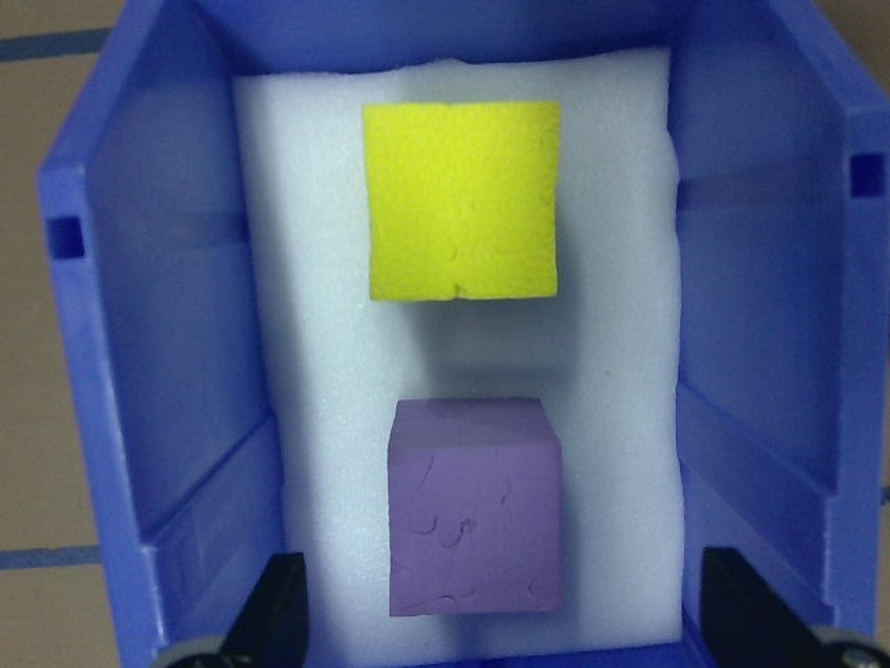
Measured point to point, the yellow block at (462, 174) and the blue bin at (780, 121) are 4 in apart.
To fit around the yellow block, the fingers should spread 2 in.
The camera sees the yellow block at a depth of 8 in.
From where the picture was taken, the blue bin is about 7 in away.
